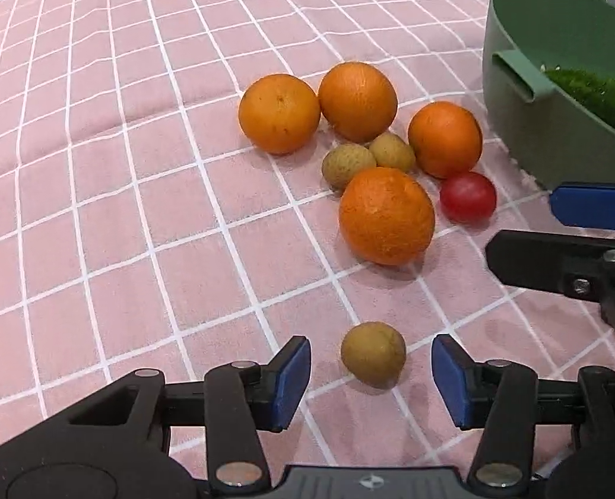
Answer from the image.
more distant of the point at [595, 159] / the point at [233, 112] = point at [233, 112]
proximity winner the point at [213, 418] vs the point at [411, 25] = point at [213, 418]
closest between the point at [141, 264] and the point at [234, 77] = point at [141, 264]
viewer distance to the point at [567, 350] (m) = 0.194
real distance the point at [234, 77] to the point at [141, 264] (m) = 0.147
